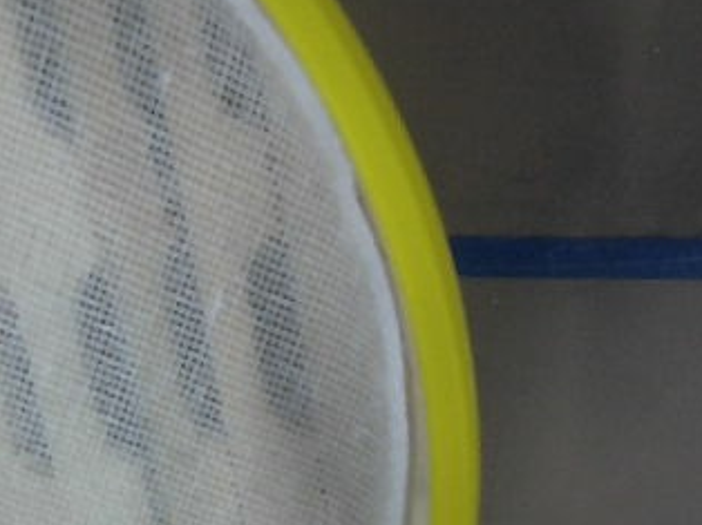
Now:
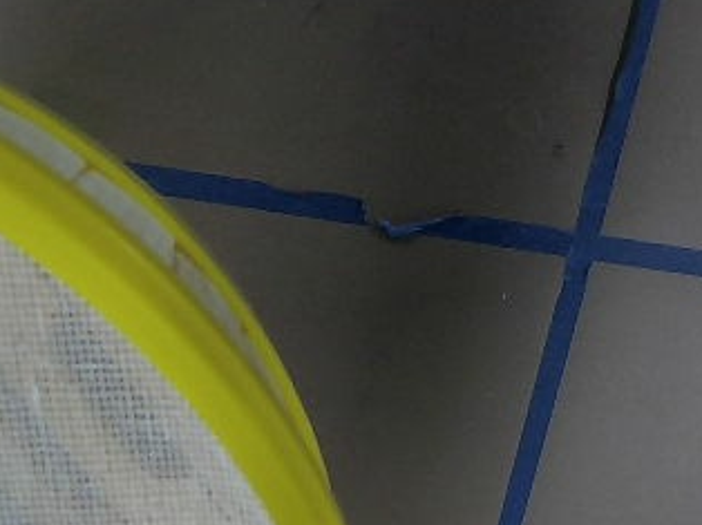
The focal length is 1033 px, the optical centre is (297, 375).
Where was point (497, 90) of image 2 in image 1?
out of view
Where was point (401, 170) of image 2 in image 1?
out of view
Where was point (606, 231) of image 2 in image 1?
out of view
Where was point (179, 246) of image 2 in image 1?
moved
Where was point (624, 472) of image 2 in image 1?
out of view
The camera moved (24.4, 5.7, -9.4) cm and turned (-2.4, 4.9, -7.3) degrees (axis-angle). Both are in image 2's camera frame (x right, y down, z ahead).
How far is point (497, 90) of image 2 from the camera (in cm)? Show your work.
In image 1: out of view, so can't triangulate
Estimated depth ≈ 36.7 cm
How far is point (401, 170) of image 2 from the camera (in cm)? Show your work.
In image 1: out of view, so can't triangulate
Estimated depth ≈ 37.3 cm
